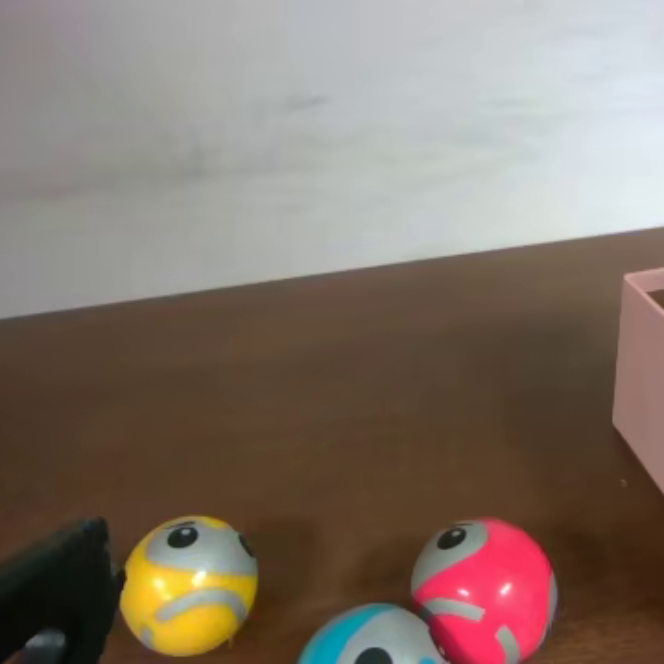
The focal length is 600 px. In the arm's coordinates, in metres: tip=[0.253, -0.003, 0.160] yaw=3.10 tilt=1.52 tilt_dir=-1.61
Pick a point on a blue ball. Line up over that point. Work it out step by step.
Blue ball: pixel (375, 635)
Going straight down, the gripper lands: below the picture
Gap right in the picture: about -0.024 m
Gap up in the picture: about 0.061 m
Picture right, in the arm's axes = (cos(yaw), sin(yaw)) = (cos(3.10), sin(3.10)) = (-0.999, 0.042)
Picture up, in the arm's axes = (-sin(yaw), cos(yaw)) = (-0.042, -0.999)
Move = gap right * picture right + gap up * picture up = -0.024 * (-0.999, 0.042) + 0.061 * (-0.042, -0.999) = (0.021, -0.062) m
Goal = tip + move = (0.253, -0.003) + (0.021, -0.062) = (0.274, -0.065) m
Distance to move = sqrt(0.021^2 + (-0.062)^2) = 0.065 m
Already lined up (within 0.02 m)? 0.065 >= 0.02, so no
